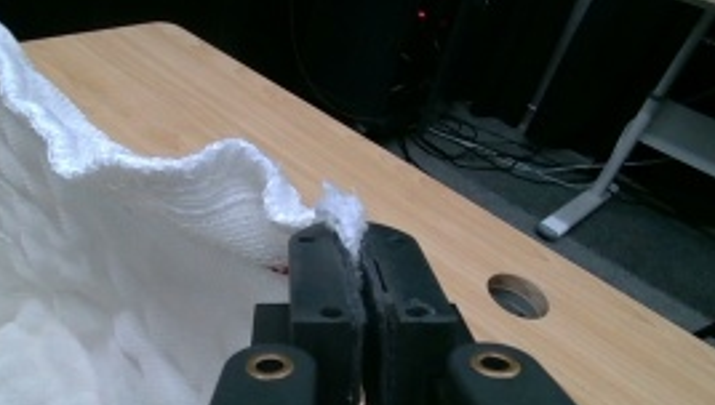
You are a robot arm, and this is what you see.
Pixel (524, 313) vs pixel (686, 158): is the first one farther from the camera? No.
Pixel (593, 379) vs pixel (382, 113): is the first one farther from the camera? No.
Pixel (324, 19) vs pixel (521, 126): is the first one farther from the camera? No.
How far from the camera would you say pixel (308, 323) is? 0.07 metres.
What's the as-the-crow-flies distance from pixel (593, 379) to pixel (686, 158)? 1.64 metres.
